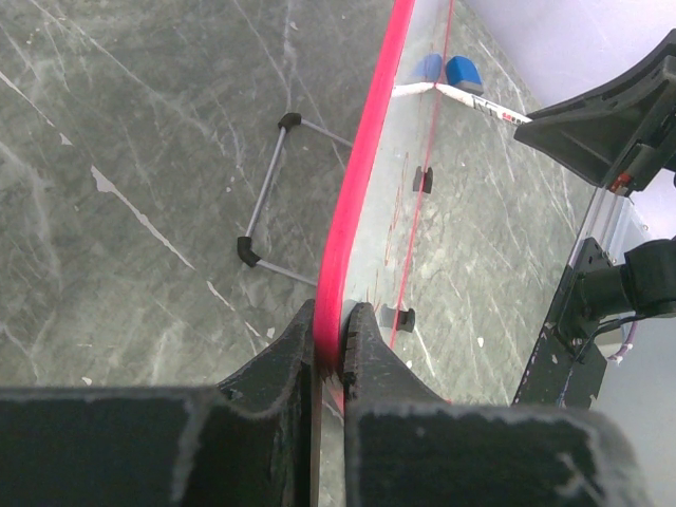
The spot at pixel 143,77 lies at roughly 14.4 in from the camera.
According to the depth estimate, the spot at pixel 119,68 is 14.1 in from the camera.
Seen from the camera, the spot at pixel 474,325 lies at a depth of 19.3 in.
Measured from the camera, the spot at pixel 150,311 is 12.6 in away.
